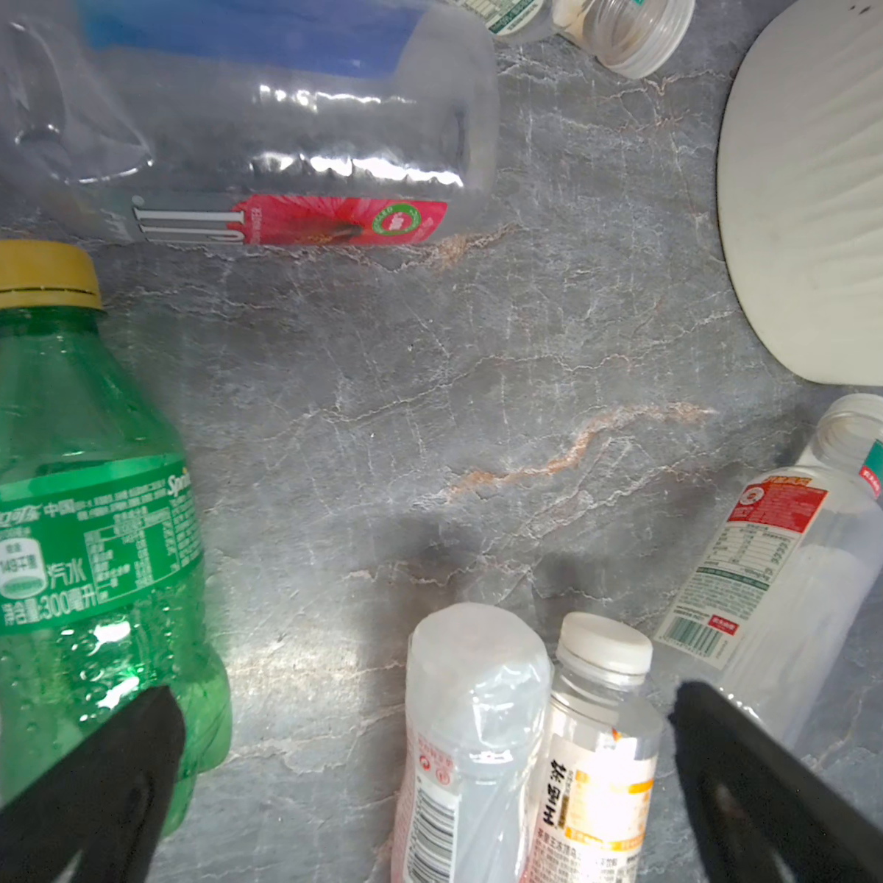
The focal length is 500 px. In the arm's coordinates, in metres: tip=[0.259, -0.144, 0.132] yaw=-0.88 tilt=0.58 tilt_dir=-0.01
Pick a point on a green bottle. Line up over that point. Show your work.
Green bottle: at (69, 519)
Going straight down, the gripper lands at: (295, 556)
Offset right in the image ≈ -0.066 m
Offset up in the image ≈ 0.030 m
Image right, in the arm's axes = (cos(yaw), sin(yaw)) = (cos(-0.88), sin(-0.88)) = (0.637, -0.771)
Image up, in the arm's axes = (-sin(yaw), cos(yaw)) = (0.771, 0.637)
Move = offset right × image right + offset up × image up = -0.066 × (0.637, -0.771) + 0.030 × (0.771, 0.637) = (-0.019, 0.070) m
New position = tip + move = (0.259, -0.144) + (-0.019, 0.070) = (0.240, -0.074) m
Length of the move = √((-0.019)² + 0.070²) = 0.073 m
Lined up to begin with (within 0.02 m)? 0.073 ≥ 0.02, so no
